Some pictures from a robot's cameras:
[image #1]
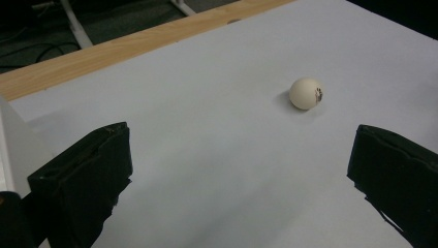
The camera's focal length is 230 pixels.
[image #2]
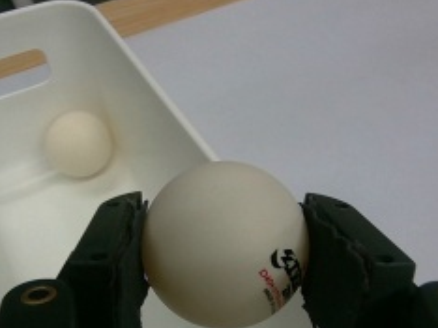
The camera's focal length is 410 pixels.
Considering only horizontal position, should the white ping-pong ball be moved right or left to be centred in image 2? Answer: right
